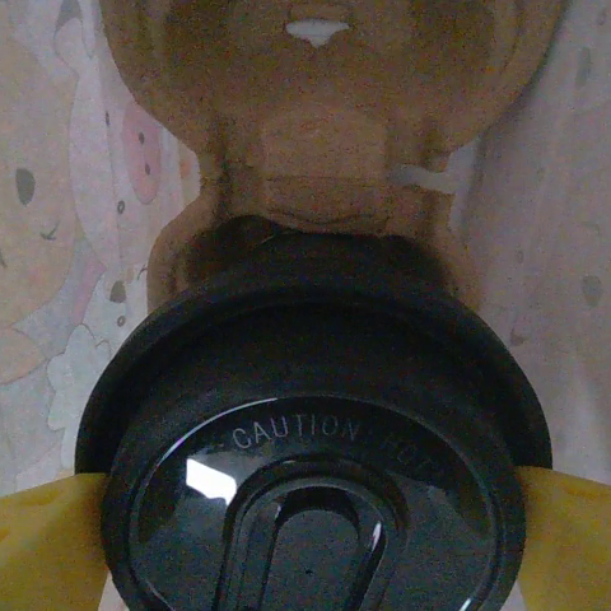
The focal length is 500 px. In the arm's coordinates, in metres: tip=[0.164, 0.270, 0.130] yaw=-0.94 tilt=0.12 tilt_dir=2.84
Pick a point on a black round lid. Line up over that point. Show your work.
Black round lid: pixel (316, 484)
Where the gripper would land: (310, 494)
Gap right in the image ≈ 0.002 m
Gap up in the image ≈ 0.017 m
Image right, in the arm's axes = (cos(yaw), sin(yaw)) = (cos(-0.94), sin(-0.94)) = (0.590, -0.808)
Image up, in the arm's axes = (-sin(yaw), cos(yaw)) = (0.808, 0.590)
Move = gap right × image right + gap up × image up = 0.002 × (0.590, -0.808) + 0.017 × (0.808, 0.590) = (0.015, 0.008) m
Target = tip + move = (0.164, 0.270) + (0.015, 0.008) = (0.179, 0.278) m
Length of the move = √(0.015² + 0.008²) = 0.017 m
Lined up to begin with (within 0.02 m)? 0.017 < 0.02, so yes
